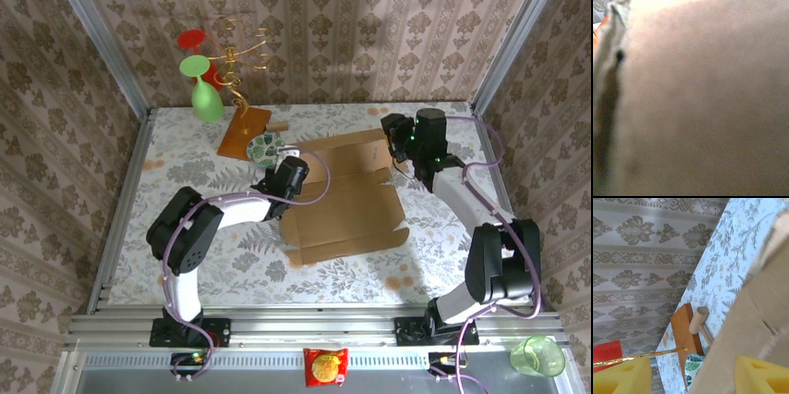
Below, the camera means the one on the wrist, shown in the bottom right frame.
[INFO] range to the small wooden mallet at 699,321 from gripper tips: 390 mm.
